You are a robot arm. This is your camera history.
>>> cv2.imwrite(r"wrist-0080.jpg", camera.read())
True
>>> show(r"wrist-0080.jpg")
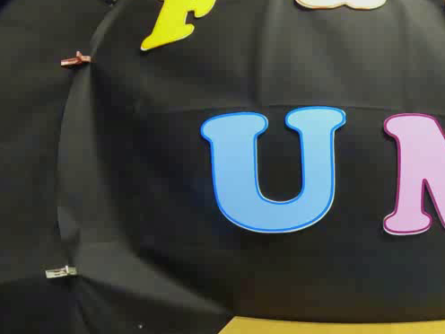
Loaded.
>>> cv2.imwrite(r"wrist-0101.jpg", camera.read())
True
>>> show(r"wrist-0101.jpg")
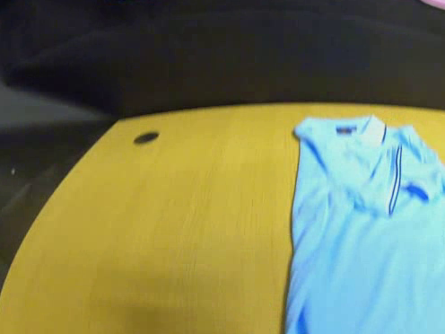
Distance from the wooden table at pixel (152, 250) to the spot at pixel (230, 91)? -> 42.9 centimetres.
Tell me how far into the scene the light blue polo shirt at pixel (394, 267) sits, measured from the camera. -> 22.5 centimetres.
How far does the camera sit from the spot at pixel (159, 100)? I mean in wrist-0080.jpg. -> 78.9 centimetres.
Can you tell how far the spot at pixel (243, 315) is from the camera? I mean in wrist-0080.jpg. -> 74.8 centimetres.
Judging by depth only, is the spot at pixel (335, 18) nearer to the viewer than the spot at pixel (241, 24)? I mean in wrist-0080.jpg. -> Yes.
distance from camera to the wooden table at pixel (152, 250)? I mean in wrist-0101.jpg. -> 31.2 centimetres.
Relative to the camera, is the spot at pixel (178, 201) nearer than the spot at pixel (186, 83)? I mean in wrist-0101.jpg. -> Yes.
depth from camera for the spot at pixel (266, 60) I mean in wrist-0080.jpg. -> 67.3 centimetres.
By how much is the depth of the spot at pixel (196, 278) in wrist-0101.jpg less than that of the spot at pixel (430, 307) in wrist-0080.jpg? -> 23.5 centimetres.
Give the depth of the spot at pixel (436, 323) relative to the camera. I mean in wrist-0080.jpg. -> 49.3 centimetres.
